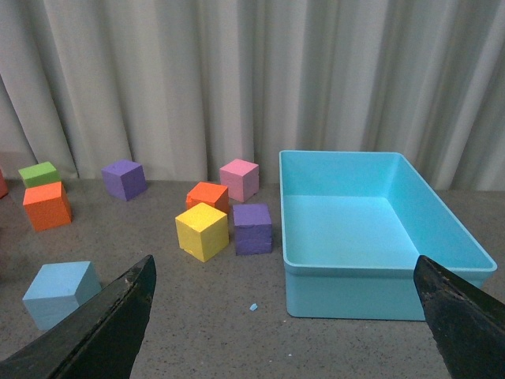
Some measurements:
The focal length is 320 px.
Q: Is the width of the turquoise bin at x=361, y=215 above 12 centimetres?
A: yes
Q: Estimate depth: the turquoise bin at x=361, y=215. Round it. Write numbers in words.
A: sixty centimetres
